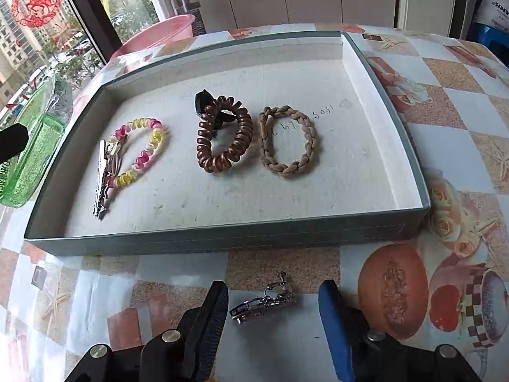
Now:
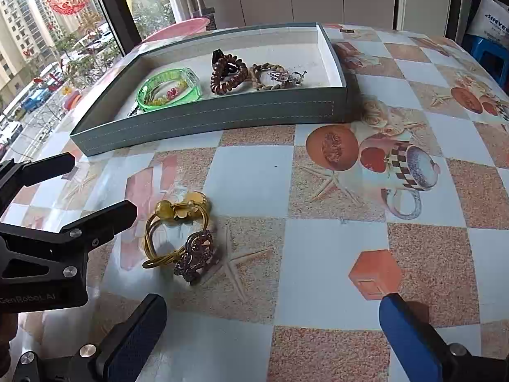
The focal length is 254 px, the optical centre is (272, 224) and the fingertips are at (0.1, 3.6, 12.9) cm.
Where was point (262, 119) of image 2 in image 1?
[290, 244]
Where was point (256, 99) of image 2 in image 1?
[285, 228]
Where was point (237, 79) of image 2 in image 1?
[238, 148]
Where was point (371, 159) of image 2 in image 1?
[442, 310]
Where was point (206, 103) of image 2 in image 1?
[205, 231]
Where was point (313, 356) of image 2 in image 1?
out of view
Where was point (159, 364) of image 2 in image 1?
out of view
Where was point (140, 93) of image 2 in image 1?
[105, 156]
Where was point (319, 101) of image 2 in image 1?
[384, 226]
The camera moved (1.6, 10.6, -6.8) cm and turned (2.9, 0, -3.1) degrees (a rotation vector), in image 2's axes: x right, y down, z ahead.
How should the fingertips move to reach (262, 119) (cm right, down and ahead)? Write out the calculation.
Same point in image 1: (290, 244)
Lens distortion: small
With the camera's turn undone = (290, 244) rotated by (-2.9, 0, 3.1) degrees = (289, 258)
Parallax in y = 258 - 119 = 139 px
Pixels from centre = 258 - 224 = 34 px
Depth = (focal length * move down - pixels from centre * move ahead) / parallax = (254 * 10.6 - 34 * (-6.8)) / 139 = (2692.4 - (-231.2)) / 139 = 2923.6 / 139 = 21.0 cm
Right of the camera: about -0.9 cm
Down from the camera: about -9.2 cm
Offset = (right, down, depth) - fingertips = (-0.9, -9.2, 21.0) - (0.1, 3.6, 12.9) = (-1.0, -12.8, 8.1) cm
Between the fingers? no
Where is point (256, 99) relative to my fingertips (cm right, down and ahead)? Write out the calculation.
Same point in image 1: (285, 228)
Lens distortion: too large to triangulate
Depth by eye: about 18.2 cm
Right of the camera: about -1.2 cm
Down from the camera: about -9.8 cm
Offset = (right, down, depth) - fingertips = (-1.2, -9.8, 18.2) - (0.1, 3.6, 12.9) = (-1.3, -13.4, 5.3) cm
Between the fingers? no
